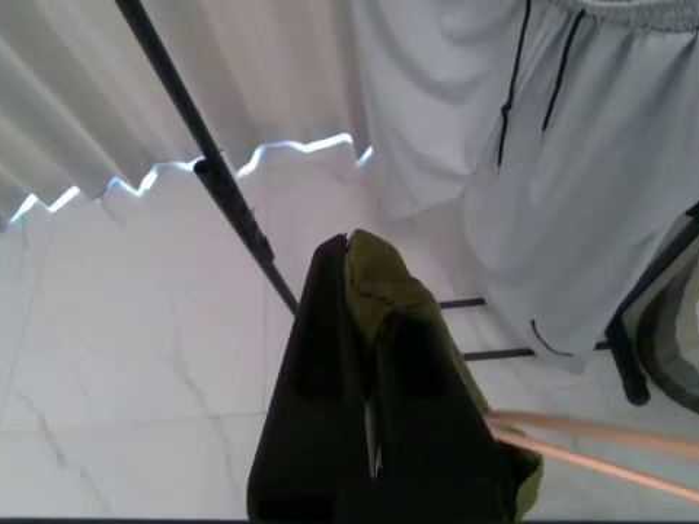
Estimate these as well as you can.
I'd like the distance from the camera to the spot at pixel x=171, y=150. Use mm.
1570 mm
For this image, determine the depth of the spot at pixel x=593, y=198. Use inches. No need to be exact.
21 in
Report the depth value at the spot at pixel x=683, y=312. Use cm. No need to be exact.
80 cm
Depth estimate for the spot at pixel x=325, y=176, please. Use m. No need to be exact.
1.56 m
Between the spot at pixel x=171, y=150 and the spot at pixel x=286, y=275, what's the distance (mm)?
623 mm
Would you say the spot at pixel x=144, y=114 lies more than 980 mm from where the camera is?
yes
